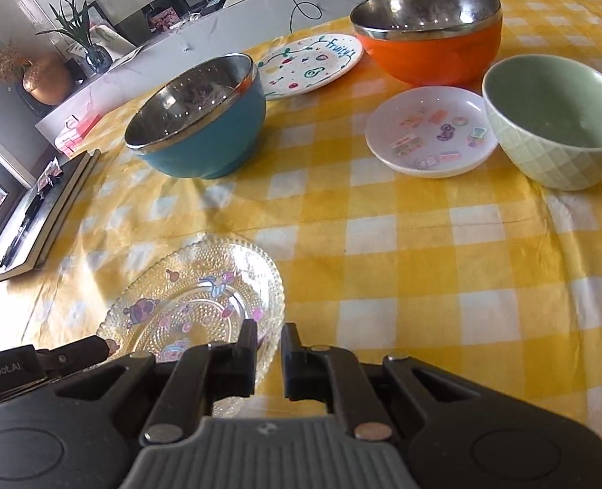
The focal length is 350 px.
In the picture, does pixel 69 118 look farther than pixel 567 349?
Yes

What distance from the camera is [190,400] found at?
6.5 cm

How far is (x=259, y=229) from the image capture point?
252mm

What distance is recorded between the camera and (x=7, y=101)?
1.580 meters

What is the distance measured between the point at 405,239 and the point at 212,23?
58.10 inches

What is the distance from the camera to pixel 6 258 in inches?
13.97

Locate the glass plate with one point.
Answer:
(199, 301)

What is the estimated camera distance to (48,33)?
4.606 feet

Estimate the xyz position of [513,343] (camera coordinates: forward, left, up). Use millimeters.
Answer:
(147, -105, -48)

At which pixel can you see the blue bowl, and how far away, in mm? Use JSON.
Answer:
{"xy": [199, 124], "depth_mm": 231}

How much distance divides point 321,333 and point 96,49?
1949 mm

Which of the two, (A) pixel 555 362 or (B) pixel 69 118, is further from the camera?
(B) pixel 69 118

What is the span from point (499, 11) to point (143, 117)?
314 millimetres

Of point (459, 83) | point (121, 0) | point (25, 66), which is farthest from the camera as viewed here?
point (25, 66)

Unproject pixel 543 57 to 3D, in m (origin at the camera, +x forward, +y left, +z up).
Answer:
(0.170, -0.164, 0.122)

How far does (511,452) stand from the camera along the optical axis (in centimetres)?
4.6

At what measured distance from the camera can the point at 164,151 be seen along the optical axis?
0.798 ft

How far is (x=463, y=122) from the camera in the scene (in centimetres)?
23.6

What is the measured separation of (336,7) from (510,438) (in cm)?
149.2
